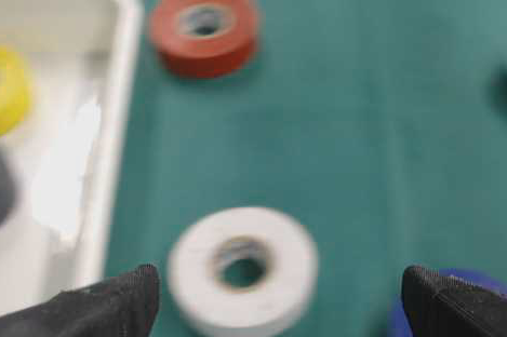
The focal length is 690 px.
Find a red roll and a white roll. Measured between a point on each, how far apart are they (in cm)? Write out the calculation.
Red roll: at (204, 38), depth ~ 47.2 cm
White roll: at (229, 313), depth ~ 35.8 cm
Gap across the image ~ 18.1 cm
Depth gap = 47.2 - 35.8 = 11.4 cm
Straight-line distance = sqrt(gap across the image**2 + depth gap**2) = sqrt(18.1**2 + 11.4**2) = 21.4 cm
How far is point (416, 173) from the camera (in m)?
0.431
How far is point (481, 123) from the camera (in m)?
0.452
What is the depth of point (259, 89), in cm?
47.2
